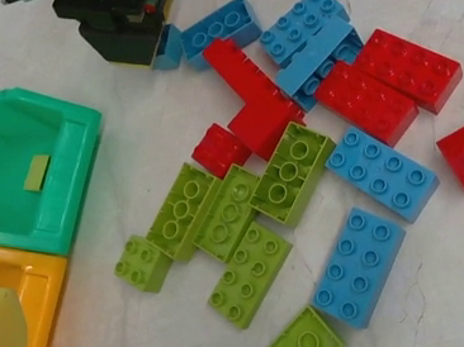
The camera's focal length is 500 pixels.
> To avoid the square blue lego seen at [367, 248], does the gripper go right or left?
left
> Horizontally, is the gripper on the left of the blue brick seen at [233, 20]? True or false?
false
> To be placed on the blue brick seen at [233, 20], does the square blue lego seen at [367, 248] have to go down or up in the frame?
up
